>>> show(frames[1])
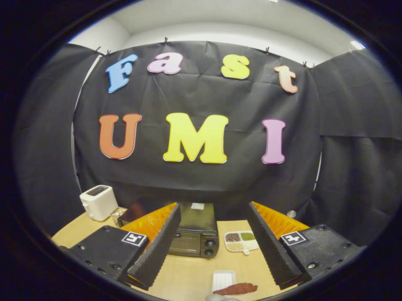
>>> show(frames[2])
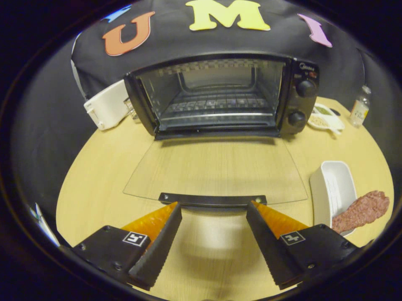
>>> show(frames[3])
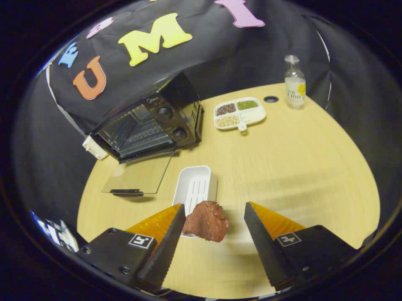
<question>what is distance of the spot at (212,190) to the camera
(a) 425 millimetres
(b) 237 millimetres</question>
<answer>(b)</answer>
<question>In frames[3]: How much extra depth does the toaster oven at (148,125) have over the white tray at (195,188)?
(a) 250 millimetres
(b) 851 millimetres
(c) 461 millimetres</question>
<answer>(a)</answer>
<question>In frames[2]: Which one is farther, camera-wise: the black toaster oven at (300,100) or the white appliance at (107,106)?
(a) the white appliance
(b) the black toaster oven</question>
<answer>(a)</answer>
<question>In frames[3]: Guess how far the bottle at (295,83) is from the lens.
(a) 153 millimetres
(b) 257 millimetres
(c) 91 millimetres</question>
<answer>(b)</answer>
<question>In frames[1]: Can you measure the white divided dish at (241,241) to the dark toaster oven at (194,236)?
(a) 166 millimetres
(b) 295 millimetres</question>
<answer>(b)</answer>
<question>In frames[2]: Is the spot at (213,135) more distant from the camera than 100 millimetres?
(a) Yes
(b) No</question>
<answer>(a)</answer>
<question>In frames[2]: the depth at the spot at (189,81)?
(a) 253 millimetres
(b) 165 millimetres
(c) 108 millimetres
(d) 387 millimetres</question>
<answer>(d)</answer>
